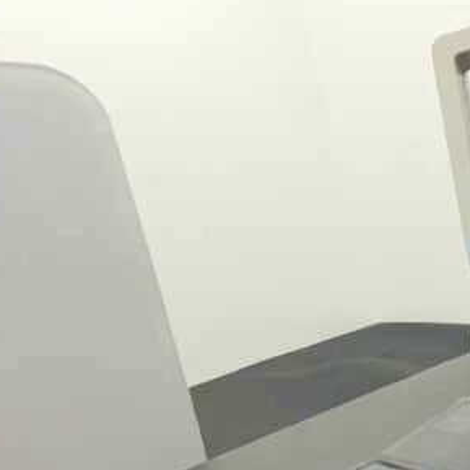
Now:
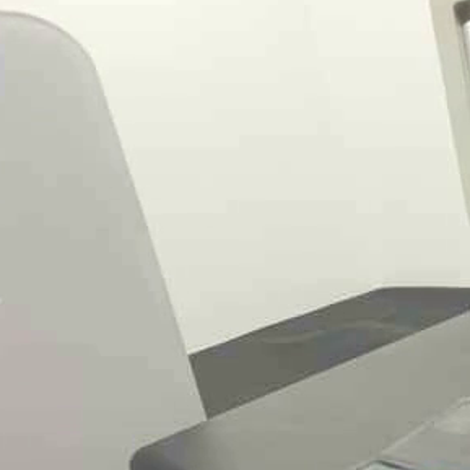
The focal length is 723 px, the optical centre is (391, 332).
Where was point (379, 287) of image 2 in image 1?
[377, 322]
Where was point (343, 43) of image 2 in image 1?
[347, 86]
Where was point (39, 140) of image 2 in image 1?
[52, 187]
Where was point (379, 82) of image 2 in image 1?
[382, 124]
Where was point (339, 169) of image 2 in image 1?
[341, 208]
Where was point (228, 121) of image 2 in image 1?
[233, 160]
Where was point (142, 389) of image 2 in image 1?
[144, 429]
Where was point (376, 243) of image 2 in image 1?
[377, 280]
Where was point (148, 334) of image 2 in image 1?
[152, 375]
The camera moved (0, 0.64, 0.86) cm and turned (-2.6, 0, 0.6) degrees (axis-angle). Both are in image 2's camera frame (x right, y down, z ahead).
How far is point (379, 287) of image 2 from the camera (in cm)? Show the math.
Same point in image 1: (377, 322)
Lens distortion: small
Without the rotation = (377, 322) rotated by (2.6, 0, -0.6) degrees = (377, 289)
Parallax in x = 377 − 379 = -2 px, too small to triangulate
Depth ≈ 140.5 cm
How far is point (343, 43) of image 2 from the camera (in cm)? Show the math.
Same point in image 1: (347, 86)
Lens distortion: small
Without the rotation = (347, 86) rotated by (2.6, 0, -0.6) degrees = (343, 49)
Parallax in y = 49 − 43 = 6 px, too small to triangulate
Depth ≈ 129.5 cm
